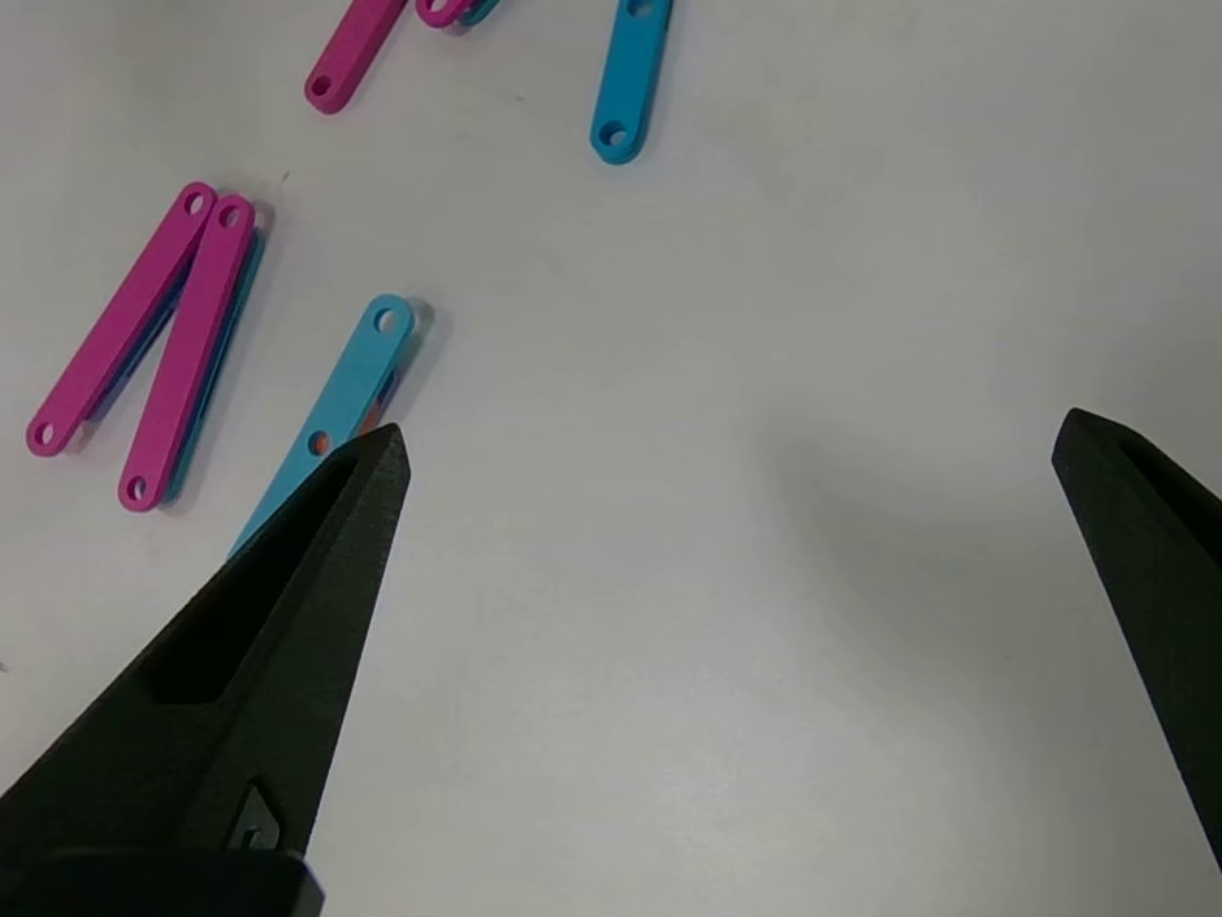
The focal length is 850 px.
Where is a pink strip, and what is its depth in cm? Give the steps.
Pixel: (131, 310)
Endpoints: (37, 454), (212, 189)
Span in the image = sqrt((212 - 37)^2 + (454 - 189)^2) = 318 px
Physical span: about 12.9 cm
Distance from the camera = focal length * physical span / span in the image = 850 * 12.9 / 318 = 34.5 cm
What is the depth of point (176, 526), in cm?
32.6
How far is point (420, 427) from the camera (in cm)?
30.3
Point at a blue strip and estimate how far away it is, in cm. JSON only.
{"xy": [363, 372], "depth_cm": 30.0}
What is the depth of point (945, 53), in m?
0.274
